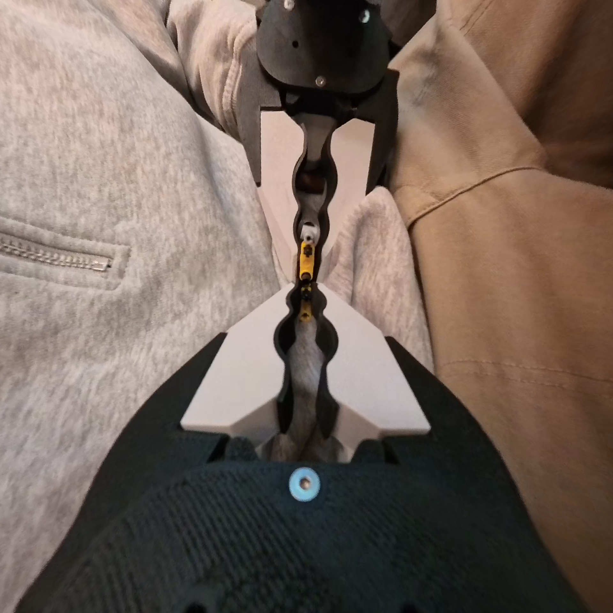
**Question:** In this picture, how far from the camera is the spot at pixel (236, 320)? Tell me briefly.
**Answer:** From the lens, the spot at pixel (236, 320) is about 13.3 centimeters away.

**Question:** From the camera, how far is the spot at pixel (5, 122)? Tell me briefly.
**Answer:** The distance from the camera to the spot at pixel (5, 122) is 12.0 centimeters.

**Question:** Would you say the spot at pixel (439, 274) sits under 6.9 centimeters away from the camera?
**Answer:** No

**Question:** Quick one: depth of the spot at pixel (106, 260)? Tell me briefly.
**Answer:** The spot at pixel (106, 260) is at a depth of 12.3 centimeters.

